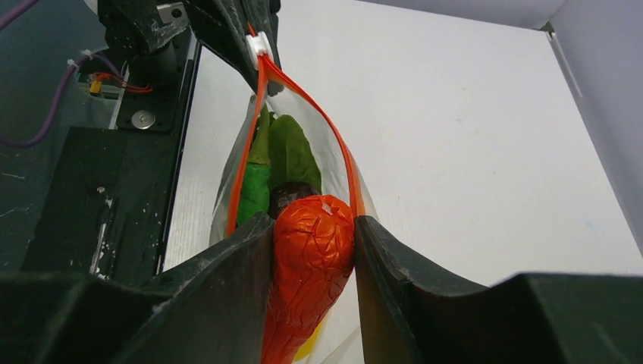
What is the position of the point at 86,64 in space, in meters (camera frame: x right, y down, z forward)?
(-0.332, -0.166, 0.461)

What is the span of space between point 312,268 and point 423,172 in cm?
40.9

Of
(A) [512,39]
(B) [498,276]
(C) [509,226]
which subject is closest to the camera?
(B) [498,276]

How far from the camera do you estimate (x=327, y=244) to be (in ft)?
0.398

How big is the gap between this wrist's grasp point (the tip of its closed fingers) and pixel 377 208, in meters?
0.317

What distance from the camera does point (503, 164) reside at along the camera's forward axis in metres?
0.530

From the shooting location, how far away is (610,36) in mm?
617

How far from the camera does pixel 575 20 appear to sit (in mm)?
683

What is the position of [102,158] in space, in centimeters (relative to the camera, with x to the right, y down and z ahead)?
(-27.4, -2.7, 41.0)

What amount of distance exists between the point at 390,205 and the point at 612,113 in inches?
19.53

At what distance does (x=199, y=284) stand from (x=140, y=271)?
1.166ft

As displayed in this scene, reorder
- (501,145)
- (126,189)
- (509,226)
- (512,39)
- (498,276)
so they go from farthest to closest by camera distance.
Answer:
(512,39), (501,145), (509,226), (498,276), (126,189)

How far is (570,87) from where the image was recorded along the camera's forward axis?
0.651m

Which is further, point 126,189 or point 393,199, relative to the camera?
point 393,199

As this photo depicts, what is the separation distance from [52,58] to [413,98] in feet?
1.794

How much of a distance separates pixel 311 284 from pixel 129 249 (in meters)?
0.333

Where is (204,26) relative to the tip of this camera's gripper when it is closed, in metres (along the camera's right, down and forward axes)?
(-0.066, -0.109, 0.043)

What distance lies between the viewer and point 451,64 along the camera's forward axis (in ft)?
1.998

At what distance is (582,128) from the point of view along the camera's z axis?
603 millimetres

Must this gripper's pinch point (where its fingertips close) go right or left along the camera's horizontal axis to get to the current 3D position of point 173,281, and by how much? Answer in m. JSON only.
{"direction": "left", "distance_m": 0.030}

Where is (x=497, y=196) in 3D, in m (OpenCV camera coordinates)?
(0.274, 0.024, 0.501)

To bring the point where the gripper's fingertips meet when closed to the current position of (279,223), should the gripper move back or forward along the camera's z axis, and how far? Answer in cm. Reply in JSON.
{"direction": "back", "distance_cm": 2.2}

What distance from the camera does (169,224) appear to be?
0.397m

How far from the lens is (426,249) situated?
44.1cm

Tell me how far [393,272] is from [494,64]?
68.8 cm

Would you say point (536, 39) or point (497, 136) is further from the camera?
point (536, 39)

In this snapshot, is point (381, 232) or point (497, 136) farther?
point (497, 136)
